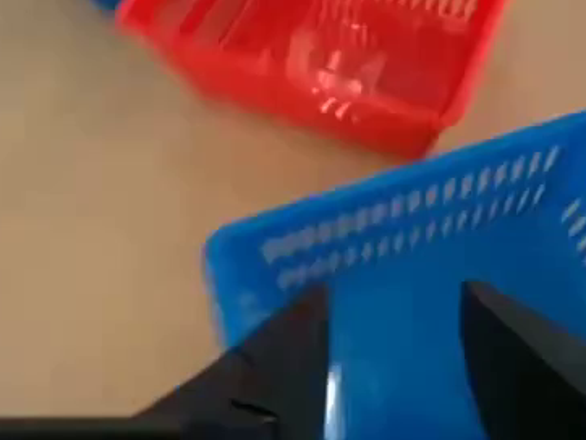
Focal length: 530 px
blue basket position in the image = [523, 258]
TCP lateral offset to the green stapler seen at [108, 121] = Not found
